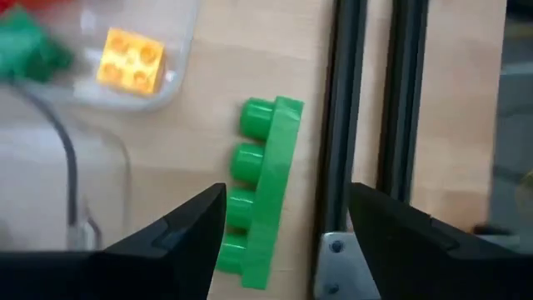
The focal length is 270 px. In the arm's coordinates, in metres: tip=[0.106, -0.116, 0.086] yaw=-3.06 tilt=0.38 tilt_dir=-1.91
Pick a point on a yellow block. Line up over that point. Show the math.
Yellow block: at (130, 70)
Where the gripper would land: (266, 177)
Offset right in the image ≈ -0.084 m
Offset up in the image ≈ 0.066 m
Image right, in the arm's axes = (cos(yaw), sin(yaw)) = (cos(-3.06), sin(-3.06)) = (-0.997, -0.082)
Image up, in the arm's axes = (-sin(yaw), cos(yaw)) = (0.082, -0.997)
Move = offset right × image right + offset up × image up = -0.084 × (-0.997, -0.082) + 0.066 × (0.082, -0.997) = (0.089, -0.059) m
New position = tip + move = (0.106, -0.116) + (0.089, -0.059) = (0.195, -0.175) m
Distance to move = √(0.089² + (-0.059)²) = 0.107 m
Lined up before the move (within 0.02 m)? 0.107 ≥ 0.02, so no
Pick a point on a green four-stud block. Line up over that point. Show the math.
Green four-stud block: at (261, 162)
Where the gripper would land: (266, 177)
Offset right in the image ≈ -0.003 m
Offset up in the image ≈ 0.010 m
Image right, in the arm's axes = (cos(yaw), sin(yaw)) = (cos(-3.06), sin(-3.06)) = (-0.997, -0.082)
Image up, in the arm's axes = (-sin(yaw), cos(yaw)) = (0.082, -0.997)
Move = offset right × image right + offset up × image up = -0.003 × (-0.997, -0.082) + 0.010 × (0.082, -0.997) = (0.004, -0.010) m
New position = tip + move = (0.106, -0.116) + (0.004, -0.010) = (0.110, -0.126) m
Distance to move = √(0.004² + (-0.010)²) = 0.011 m
Lined up before the move (within 0.02 m)? 0.011 < 0.02, so yes
